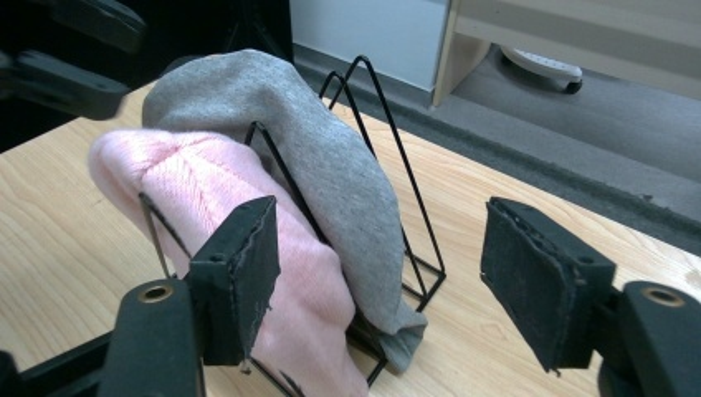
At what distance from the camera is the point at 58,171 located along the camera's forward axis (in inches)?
16.30

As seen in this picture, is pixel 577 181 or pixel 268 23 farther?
pixel 268 23

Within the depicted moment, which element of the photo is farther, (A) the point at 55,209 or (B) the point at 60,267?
(A) the point at 55,209

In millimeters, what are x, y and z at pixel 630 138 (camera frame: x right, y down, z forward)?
(1076, -231, 1365)

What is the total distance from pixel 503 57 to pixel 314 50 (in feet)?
3.068

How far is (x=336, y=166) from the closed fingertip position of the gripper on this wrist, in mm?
68

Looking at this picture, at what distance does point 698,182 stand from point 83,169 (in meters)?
1.684

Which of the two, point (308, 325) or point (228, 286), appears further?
point (308, 325)

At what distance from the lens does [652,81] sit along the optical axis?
1.031 metres

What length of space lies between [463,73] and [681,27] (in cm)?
76.7

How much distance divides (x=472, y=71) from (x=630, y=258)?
153.7cm

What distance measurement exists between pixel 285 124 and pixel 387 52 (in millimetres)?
1417

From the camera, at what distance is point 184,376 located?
0.164ft

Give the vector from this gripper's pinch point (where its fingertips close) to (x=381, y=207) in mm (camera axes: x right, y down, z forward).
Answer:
(7, -2, 64)

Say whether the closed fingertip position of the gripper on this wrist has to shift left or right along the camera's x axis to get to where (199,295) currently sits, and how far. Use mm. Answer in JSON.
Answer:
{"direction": "left", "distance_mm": 38}

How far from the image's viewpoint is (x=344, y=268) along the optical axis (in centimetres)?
18.7

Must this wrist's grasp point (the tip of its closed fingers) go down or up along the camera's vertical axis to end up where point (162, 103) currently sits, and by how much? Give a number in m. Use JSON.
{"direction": "up", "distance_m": 0.061}

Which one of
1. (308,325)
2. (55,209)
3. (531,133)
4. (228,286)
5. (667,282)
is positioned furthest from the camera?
(531,133)

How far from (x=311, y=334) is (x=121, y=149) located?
0.109 metres

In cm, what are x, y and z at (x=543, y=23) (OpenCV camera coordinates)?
(60.1, -54.2, 110.9)

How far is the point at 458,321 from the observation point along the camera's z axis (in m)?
0.296

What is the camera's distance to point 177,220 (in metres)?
0.137

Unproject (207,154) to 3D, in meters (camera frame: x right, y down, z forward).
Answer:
(-0.059, -0.018, 0.148)

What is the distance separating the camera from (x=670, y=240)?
3.460 feet

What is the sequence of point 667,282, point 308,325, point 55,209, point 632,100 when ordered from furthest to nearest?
1. point 632,100
2. point 55,209
3. point 667,282
4. point 308,325

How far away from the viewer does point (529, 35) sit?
1.149 meters

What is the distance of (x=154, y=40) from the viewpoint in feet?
4.286
